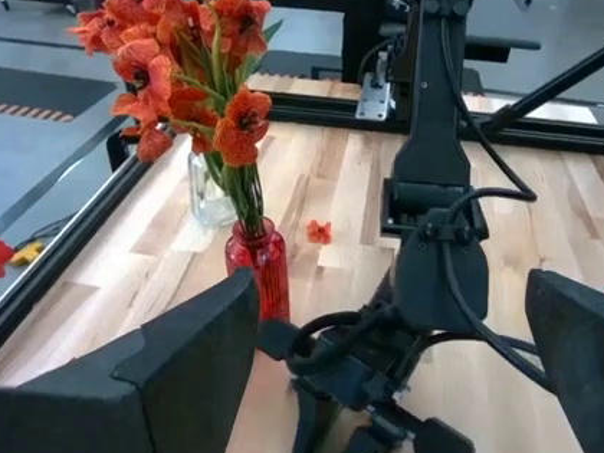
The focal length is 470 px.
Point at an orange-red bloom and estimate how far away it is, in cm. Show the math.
Location: (242, 128)
Edge pixels: (228, 165), (255, 92)
Apparent size = sqrt((255 - 228)^2 + (165 - 92)^2) = 78 px
Actual size: about 3.4 cm
Distance = focal length * actual size / apparent size = 470 * 3.4 / 78 = 20.5 cm
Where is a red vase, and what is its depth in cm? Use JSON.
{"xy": [252, 252], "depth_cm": 38.4}
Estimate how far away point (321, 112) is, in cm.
79.7
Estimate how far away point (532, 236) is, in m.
0.599
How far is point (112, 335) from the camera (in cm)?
44.8
